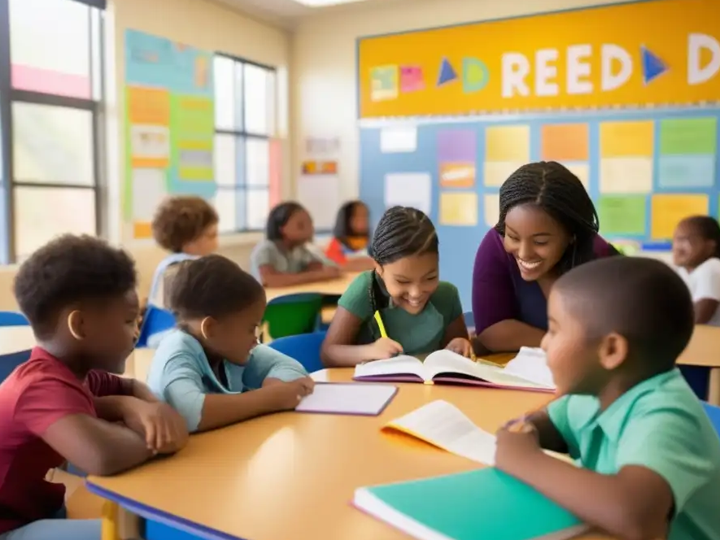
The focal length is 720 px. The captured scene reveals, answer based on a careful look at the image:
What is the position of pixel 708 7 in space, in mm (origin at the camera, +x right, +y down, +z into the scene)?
(2412, -1817, 5017)

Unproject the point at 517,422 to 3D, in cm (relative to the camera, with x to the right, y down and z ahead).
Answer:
(25, 24, 113)

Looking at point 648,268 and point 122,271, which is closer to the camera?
point 648,268

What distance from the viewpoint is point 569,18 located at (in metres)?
5.45

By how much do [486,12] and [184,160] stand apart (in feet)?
8.80

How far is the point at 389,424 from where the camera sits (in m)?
1.24

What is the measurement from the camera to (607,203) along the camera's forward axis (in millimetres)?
5429

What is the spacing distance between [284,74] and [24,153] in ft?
9.19

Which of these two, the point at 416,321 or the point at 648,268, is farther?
the point at 416,321

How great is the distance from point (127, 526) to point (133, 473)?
0.08 meters

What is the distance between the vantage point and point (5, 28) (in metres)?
4.44

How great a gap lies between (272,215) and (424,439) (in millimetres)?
3339

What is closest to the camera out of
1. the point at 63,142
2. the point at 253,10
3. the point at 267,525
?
the point at 267,525

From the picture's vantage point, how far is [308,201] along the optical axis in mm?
6872

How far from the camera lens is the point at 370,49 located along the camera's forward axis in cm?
639

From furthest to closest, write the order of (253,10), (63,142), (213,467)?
(253,10) > (63,142) > (213,467)

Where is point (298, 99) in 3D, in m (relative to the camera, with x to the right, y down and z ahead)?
(-0.58, -1.62, 6.87)

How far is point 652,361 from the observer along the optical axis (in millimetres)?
946

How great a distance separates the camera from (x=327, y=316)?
3.91 metres

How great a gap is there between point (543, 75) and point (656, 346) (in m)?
5.01

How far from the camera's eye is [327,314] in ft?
12.9

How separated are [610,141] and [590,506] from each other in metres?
4.95

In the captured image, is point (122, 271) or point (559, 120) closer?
point (122, 271)
